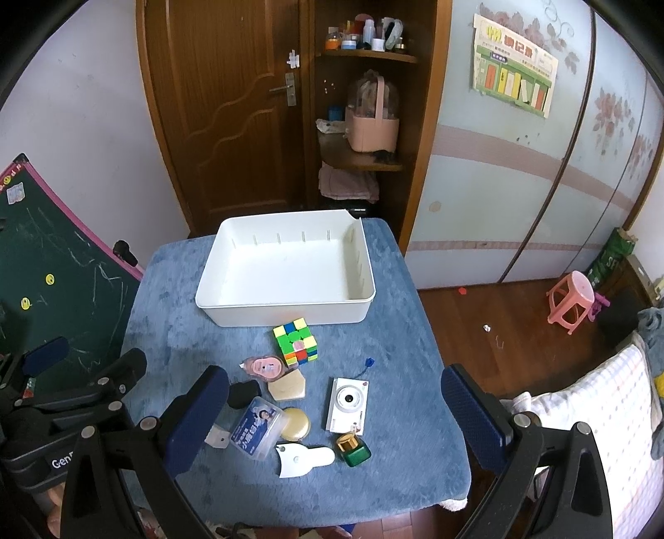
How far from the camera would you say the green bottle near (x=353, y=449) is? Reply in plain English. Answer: The green bottle near (x=353, y=449) lies at roughly 30.3 centimeters from the camera.
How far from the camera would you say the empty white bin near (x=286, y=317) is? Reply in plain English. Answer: The empty white bin near (x=286, y=317) lies at roughly 42.9 centimeters from the camera.
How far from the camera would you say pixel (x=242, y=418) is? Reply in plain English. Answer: Pixel (x=242, y=418) lies at roughly 33.3 centimeters from the camera.
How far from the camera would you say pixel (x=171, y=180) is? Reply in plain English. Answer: Pixel (x=171, y=180) lies at roughly 120.1 centimeters from the camera.
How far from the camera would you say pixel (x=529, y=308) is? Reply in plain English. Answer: Pixel (x=529, y=308) lies at roughly 127.8 centimeters from the camera.
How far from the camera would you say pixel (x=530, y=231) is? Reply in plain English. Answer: Pixel (x=530, y=231) lies at roughly 103.1 centimeters from the camera.
